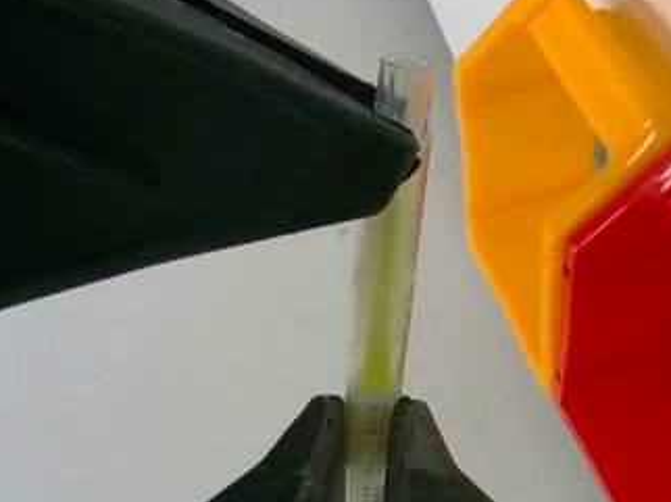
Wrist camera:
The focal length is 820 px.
- How far is the spot at pixel (x=228, y=263) located from the spot at pixel (x=17, y=338)?
a: 27.8 centimeters
b: 19.3 centimeters
- b
- How far is the spot at pixel (x=434, y=348) located from the spot at pixel (x=371, y=148)?
a: 32.5 centimeters
b: 17.6 centimeters
c: 60.1 centimeters
d: 9.5 centimeters
- c
- How far is the spot at pixel (x=536, y=173) located from the spot at pixel (x=376, y=313)?
a: 35.0 centimeters
b: 71.1 centimeters
- a
- How far back from the lens is the spot at pixel (x=17, y=338)?
a: 129.4 centimeters
b: 72.5 centimeters
- b
